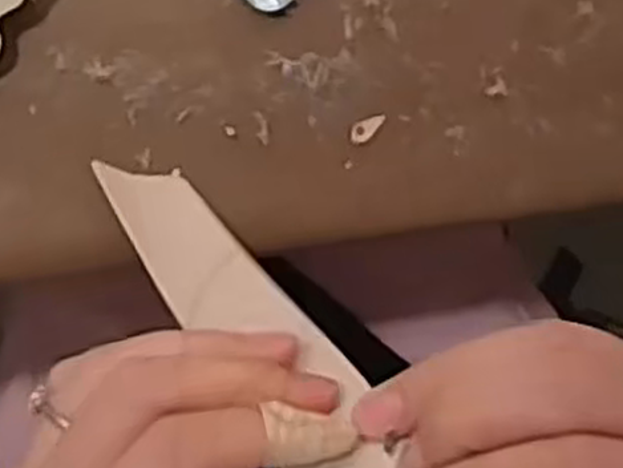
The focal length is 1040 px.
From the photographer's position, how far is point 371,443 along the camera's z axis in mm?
263

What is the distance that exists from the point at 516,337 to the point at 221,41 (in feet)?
0.556

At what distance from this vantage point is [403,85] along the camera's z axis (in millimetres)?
381

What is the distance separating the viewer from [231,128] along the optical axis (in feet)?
1.216

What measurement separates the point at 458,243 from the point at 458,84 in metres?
0.211

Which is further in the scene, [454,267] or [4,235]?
[454,267]

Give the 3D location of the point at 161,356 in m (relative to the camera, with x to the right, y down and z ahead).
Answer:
(-0.037, 0.030, 0.256)

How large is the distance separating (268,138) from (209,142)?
2.2cm

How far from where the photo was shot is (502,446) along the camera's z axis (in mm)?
235

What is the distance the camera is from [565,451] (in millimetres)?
228

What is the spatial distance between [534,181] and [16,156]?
18.9 centimetres

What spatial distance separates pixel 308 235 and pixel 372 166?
0.034 metres

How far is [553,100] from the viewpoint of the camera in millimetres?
393

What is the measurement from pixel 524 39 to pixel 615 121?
0.046 m

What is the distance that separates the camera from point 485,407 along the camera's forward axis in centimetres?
23.9

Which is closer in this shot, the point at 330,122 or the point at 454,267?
the point at 330,122

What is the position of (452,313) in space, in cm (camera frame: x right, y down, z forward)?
(7.5, 4.3, 58.1)

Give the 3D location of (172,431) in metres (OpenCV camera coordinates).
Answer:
(-0.032, 0.046, 0.241)

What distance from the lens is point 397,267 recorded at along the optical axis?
0.594 meters

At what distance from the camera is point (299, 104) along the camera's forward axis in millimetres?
375
